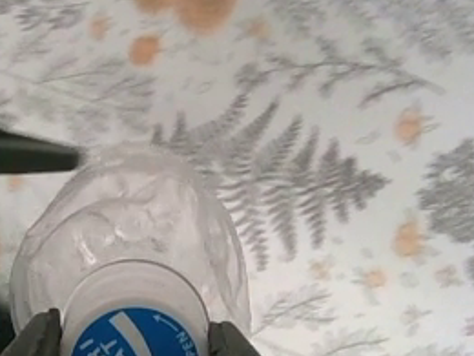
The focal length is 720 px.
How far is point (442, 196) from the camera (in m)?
0.363
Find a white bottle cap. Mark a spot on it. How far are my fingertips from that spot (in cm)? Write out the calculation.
Where the fingertips would meet: pixel (139, 332), depth ≈ 14.9 cm
White bottle cap: pixel (133, 351), depth ≈ 12.1 cm
Forward = object depth − fingertip depth = 12.1 − 14.9 = -2.8 cm
Right of the fingertips ≈ -0.1 cm
Down from the fingertips ≈ 0.0 cm
Distance = √(forward² + right² + down²) = √((-2.8)² + (-0.1)² + 0.0²) = 2.8 cm
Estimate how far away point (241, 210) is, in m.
0.433
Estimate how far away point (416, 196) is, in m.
0.370
